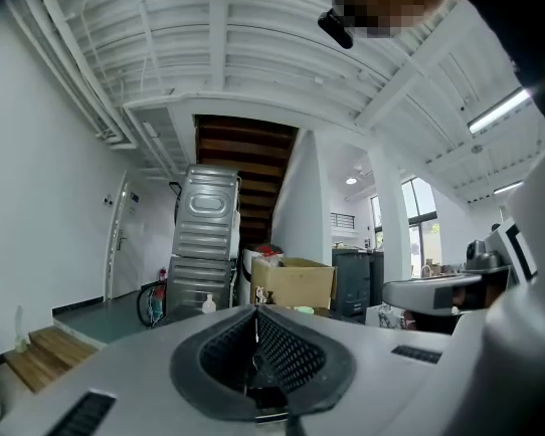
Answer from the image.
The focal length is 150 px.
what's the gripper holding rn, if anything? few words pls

nothing

Please determine how far apart the dark staircase near (x=245, y=163) and the ribbed metal machine near (x=204, y=234) are.

1.34 metres

Which is nearest the camera out of the dark staircase near (x=245, y=163) and pixel (x=251, y=111)?

pixel (x=251, y=111)

What distance separates the ribbed metal machine near (x=204, y=234) from the camera?

1.12 metres

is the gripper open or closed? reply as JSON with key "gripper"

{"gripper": "closed"}

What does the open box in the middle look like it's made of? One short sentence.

It looks like it's made of cardboard.

farther from camera: pixel (x=280, y=114) than pixel (x=254, y=185)?

nope

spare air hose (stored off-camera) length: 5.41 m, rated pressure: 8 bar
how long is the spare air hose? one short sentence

The spare air hose is 5.41 m long.

